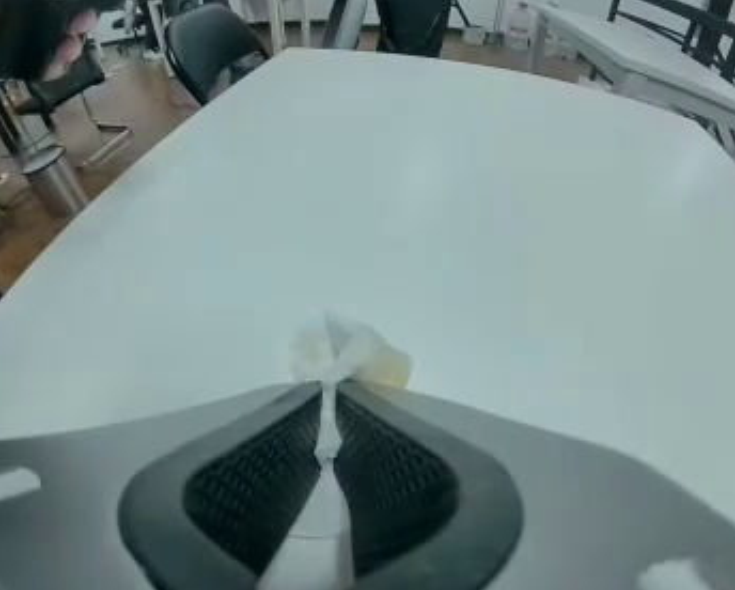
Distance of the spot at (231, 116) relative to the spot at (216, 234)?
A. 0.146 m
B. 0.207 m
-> A. 0.146 m
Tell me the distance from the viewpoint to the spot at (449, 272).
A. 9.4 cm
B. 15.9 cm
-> B. 15.9 cm
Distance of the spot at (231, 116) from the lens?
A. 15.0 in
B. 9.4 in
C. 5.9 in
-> B. 9.4 in
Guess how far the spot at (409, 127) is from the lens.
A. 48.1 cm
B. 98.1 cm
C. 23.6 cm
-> C. 23.6 cm
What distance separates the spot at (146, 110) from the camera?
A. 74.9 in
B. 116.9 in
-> A. 74.9 in
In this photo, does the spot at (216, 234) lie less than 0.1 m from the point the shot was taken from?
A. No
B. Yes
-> A. No
